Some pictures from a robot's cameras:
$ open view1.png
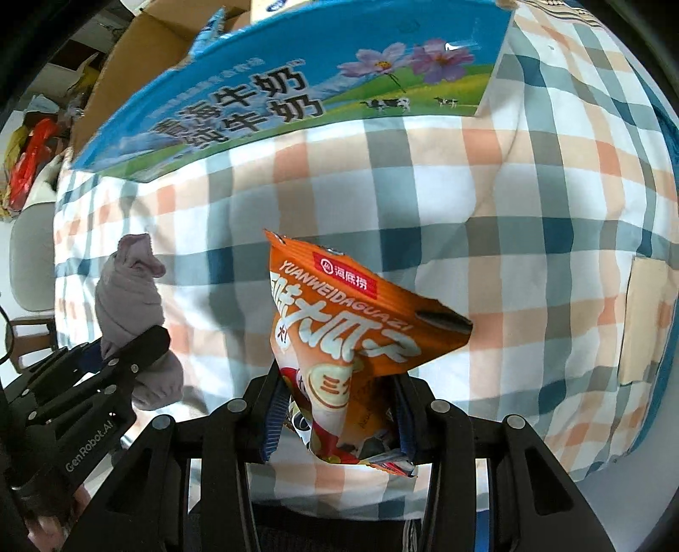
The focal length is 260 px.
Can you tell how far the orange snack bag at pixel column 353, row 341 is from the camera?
3.0 inches
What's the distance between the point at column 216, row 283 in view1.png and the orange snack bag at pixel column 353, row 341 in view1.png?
7.3 inches
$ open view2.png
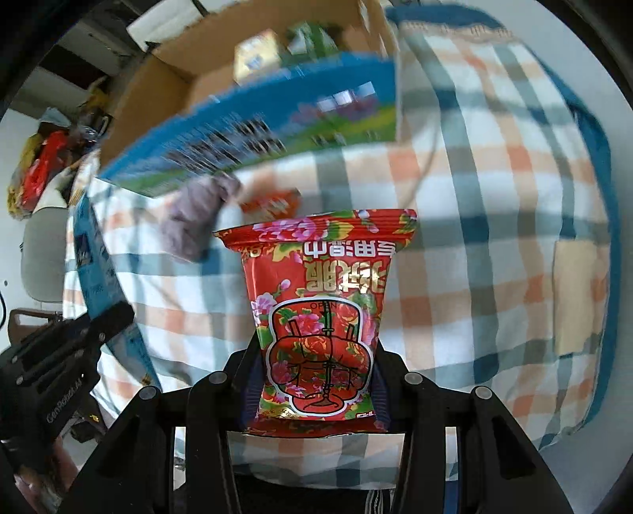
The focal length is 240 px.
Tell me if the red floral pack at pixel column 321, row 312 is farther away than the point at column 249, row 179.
No
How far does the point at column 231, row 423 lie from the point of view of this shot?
2.4 inches
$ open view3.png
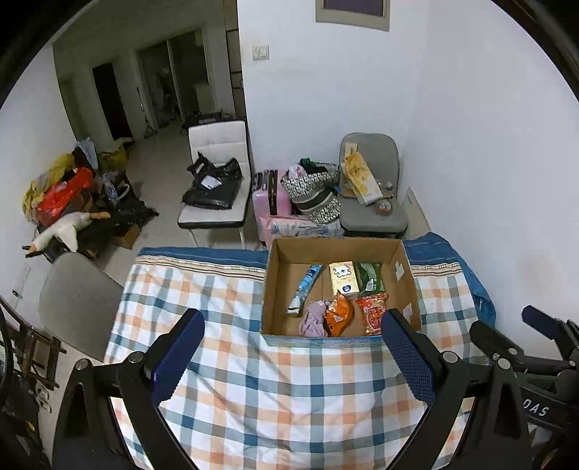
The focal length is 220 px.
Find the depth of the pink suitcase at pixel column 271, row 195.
46.6 inches
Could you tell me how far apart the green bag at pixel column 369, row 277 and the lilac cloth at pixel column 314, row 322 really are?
7.2 inches
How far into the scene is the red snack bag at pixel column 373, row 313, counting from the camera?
19.0 inches
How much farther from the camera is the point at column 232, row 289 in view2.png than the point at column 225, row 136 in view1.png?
1.7 inches
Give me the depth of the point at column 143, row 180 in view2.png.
8.0 inches
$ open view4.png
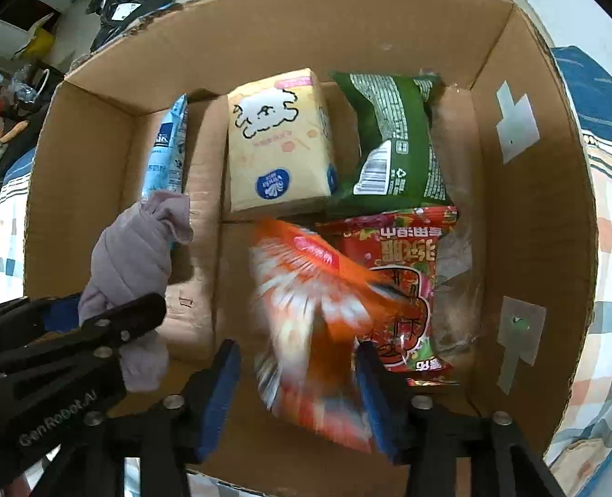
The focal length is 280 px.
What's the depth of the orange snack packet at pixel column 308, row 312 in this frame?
4.7 inches
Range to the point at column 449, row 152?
7.4 inches
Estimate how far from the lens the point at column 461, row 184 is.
7.4 inches
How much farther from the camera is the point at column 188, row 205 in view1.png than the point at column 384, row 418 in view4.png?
6.1 inches
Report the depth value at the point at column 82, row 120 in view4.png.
7.3 inches
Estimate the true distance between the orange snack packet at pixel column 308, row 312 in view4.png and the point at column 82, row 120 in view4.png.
10.6 inches
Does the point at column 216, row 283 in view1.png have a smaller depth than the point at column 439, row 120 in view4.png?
No
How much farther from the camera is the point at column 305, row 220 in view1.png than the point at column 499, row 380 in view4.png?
2.5 inches
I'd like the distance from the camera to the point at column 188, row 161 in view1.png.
8.0 inches
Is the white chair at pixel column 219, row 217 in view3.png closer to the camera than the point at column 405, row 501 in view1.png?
No
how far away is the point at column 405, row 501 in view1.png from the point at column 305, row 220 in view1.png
11.9 inches
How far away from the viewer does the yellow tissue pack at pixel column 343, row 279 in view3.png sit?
21.0 inches
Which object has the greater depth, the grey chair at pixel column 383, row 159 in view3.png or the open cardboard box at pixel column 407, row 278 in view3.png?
The grey chair
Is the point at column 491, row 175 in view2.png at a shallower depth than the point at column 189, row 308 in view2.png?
Yes
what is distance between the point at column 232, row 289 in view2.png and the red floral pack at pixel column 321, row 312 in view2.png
5.8 inches
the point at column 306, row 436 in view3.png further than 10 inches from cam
Yes
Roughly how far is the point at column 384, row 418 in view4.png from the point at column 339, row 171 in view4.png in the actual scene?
6.6 inches
